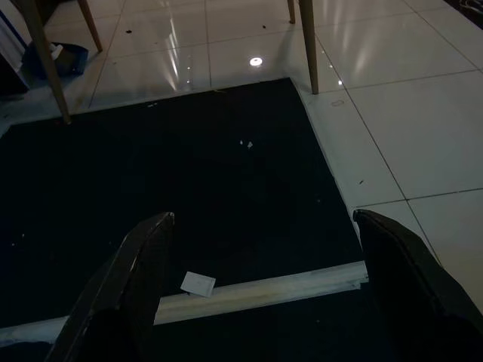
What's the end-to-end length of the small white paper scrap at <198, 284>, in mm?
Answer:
86
